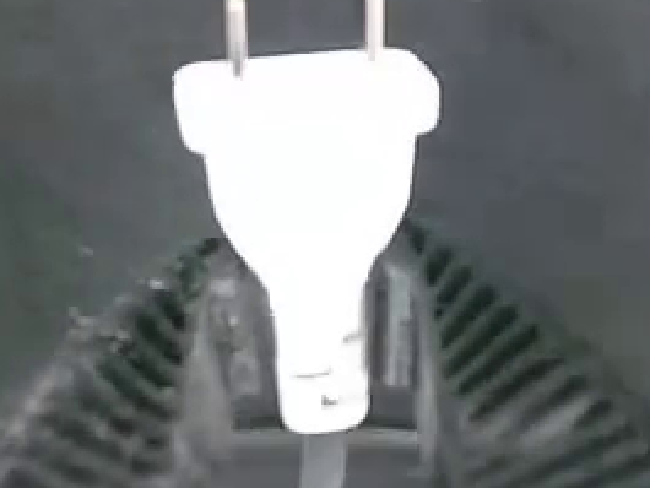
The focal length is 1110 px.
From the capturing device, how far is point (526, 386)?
10.1 cm

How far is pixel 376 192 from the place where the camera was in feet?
0.399

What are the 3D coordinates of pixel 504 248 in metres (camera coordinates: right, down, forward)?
(0.035, 0.001, 0.218)

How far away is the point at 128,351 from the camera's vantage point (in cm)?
10.8

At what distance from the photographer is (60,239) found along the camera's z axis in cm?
20.0

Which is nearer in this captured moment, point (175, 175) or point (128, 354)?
point (128, 354)

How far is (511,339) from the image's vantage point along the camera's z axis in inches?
4.20

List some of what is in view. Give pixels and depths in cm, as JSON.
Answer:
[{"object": "white two-prong plug", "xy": [307, 131], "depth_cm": 11.8}]

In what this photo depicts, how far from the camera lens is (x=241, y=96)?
12.2 centimetres

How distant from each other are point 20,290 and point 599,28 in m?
0.114

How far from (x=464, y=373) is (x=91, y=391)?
1.31 inches

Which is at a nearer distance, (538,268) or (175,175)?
(175,175)

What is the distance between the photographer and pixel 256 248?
0.401 feet

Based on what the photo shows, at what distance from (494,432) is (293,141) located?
39mm

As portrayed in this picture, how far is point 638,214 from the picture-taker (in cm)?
21.9

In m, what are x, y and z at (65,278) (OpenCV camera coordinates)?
(-0.046, 0.006, 0.204)
